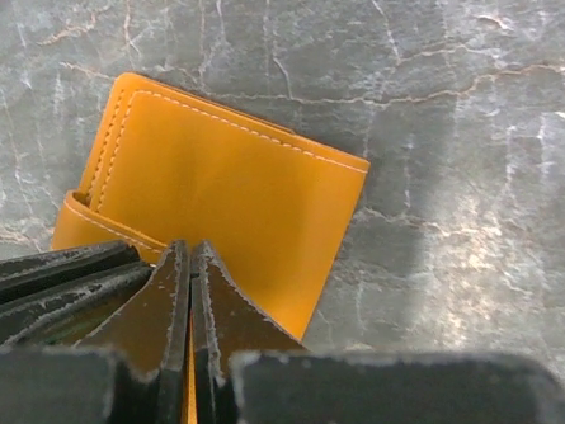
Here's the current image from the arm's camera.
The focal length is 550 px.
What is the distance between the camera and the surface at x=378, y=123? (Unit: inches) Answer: 6.1
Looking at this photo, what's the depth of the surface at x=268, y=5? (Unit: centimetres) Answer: 15.7
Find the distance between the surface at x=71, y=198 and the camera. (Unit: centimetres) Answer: 15.8
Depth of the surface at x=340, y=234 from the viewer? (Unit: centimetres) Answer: 14.7
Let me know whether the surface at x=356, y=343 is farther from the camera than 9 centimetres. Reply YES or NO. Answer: YES
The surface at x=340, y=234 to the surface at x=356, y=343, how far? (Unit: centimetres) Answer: 3.5
